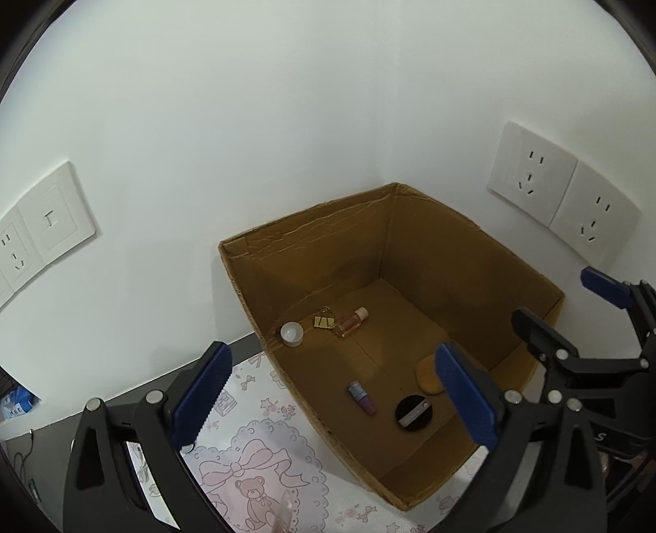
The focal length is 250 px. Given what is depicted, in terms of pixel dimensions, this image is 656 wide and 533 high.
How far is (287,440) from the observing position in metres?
0.297

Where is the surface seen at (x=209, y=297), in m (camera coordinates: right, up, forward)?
(-0.175, -0.037, 0.324)

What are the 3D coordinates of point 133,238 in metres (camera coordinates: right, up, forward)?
(-0.218, 0.035, 0.209)

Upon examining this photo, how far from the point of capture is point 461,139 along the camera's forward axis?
0.243 m

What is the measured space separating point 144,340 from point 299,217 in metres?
0.296

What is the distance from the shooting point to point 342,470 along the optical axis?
267 mm

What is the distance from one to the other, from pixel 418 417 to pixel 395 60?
0.495 metres

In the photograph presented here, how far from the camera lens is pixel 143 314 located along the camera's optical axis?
26.6 centimetres

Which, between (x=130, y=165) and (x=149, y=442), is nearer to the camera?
(x=149, y=442)

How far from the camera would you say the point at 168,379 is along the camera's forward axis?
1.131 feet

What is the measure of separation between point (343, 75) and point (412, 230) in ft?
0.811

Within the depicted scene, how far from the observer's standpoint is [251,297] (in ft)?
1.076

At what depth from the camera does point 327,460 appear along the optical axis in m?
0.278

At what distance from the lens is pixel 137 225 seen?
0.204 m

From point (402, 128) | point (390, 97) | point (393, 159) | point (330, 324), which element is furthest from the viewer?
point (330, 324)

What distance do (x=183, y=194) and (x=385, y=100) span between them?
28.4 cm

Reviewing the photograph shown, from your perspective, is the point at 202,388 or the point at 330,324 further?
the point at 330,324

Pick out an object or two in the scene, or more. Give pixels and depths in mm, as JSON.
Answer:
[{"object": "open cardboard box", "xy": [312, 230], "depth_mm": 326}, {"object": "white cap", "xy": [291, 332], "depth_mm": 382}, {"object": "blue label", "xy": [361, 393], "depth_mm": 324}, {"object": "patterned white mat", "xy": [254, 459], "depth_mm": 271}, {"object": "orange sponge", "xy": [427, 373], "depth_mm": 342}, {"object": "round black compact", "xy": [414, 411], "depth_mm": 300}]
